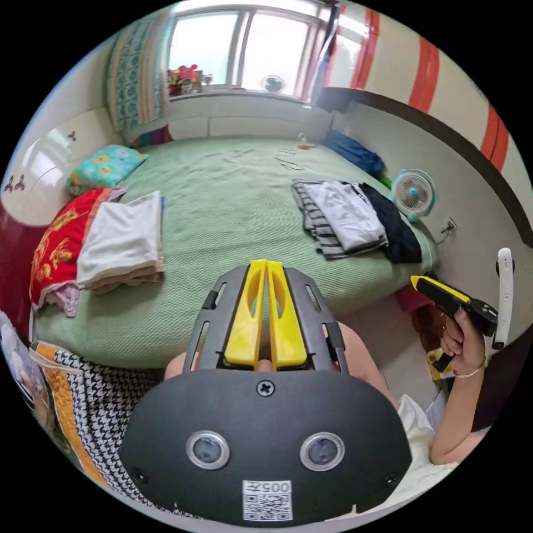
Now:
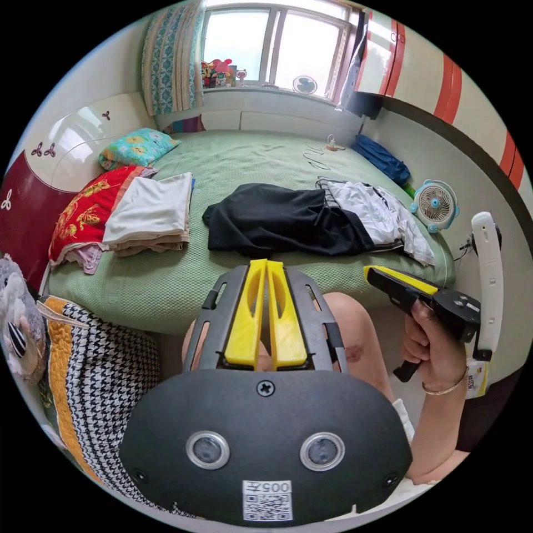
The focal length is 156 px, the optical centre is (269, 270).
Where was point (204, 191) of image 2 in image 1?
[175, 210]
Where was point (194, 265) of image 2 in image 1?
[174, 296]
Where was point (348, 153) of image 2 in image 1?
[320, 150]
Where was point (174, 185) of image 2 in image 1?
[142, 208]
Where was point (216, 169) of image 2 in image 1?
[186, 182]
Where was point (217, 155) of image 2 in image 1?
[187, 166]
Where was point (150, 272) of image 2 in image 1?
[131, 309]
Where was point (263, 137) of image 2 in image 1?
[232, 143]
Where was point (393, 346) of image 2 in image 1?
[387, 335]
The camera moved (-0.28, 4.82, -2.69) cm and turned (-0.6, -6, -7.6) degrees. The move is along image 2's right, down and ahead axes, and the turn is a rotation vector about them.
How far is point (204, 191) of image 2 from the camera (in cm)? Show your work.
Same point in image 1: (175, 210)
Lens distortion: too large to triangulate
Estimated depth ≈ 58.3 cm
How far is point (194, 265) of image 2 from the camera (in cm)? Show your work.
Same point in image 1: (174, 296)
Lens distortion: too large to triangulate
Estimated depth ≈ 42.7 cm
